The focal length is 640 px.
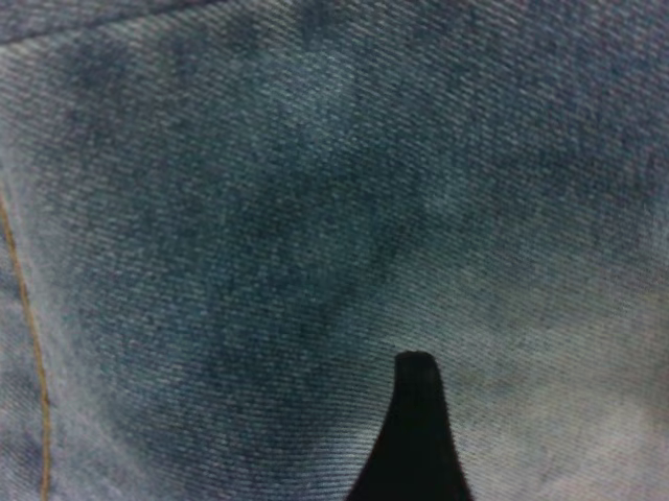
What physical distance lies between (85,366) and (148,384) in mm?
14

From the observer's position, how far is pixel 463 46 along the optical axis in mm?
121

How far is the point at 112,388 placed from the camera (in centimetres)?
13.0

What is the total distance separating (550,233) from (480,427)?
1.78 inches

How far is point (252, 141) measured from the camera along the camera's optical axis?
11.9 cm

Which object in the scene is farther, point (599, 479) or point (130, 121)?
point (599, 479)

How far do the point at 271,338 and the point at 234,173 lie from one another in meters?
0.034

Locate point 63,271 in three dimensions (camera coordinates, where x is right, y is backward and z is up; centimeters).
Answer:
(-5.4, -12.5, -0.2)

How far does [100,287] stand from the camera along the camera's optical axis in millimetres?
124

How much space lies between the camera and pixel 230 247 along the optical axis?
0.124 meters

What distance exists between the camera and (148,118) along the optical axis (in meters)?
0.116

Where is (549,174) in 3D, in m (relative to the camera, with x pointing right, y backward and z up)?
(0.042, -0.131, 0.017)

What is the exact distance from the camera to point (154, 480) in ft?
0.445

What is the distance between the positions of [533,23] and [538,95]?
13 millimetres

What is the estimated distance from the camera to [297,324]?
13.0 centimetres

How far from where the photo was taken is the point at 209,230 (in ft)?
0.401

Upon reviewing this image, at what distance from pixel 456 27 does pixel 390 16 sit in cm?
1.3

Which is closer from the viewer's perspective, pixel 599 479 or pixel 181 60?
pixel 181 60

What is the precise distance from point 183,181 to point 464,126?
0.055 meters

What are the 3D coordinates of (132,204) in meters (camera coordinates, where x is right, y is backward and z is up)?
(-0.039, -0.119, 0.010)
